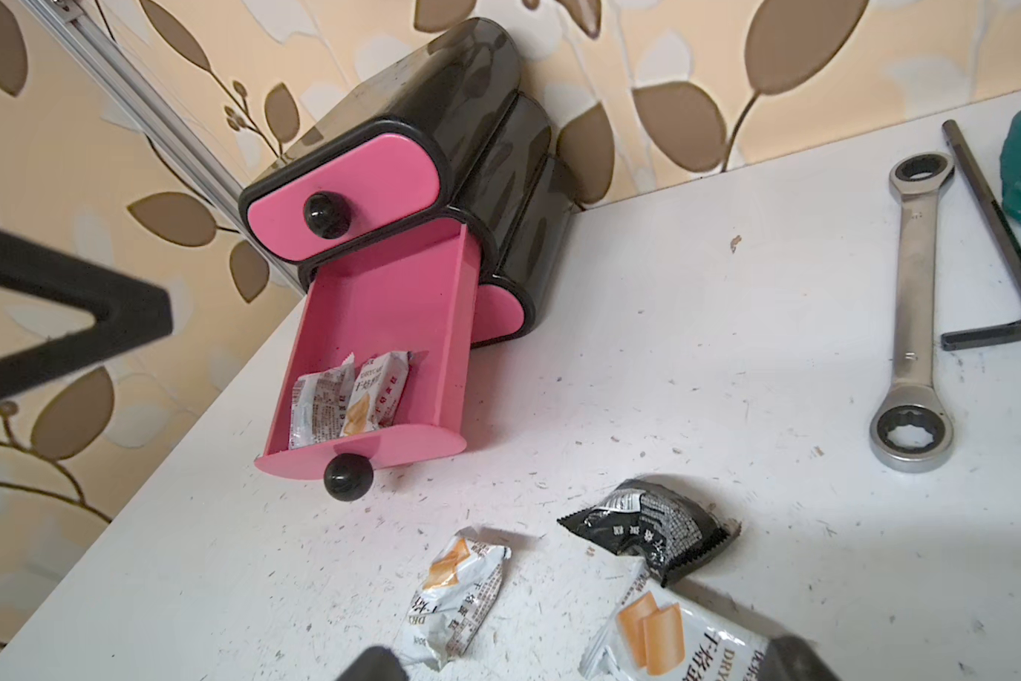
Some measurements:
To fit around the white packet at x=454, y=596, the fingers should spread 1.5 inches.
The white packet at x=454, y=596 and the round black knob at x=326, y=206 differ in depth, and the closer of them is the white packet.
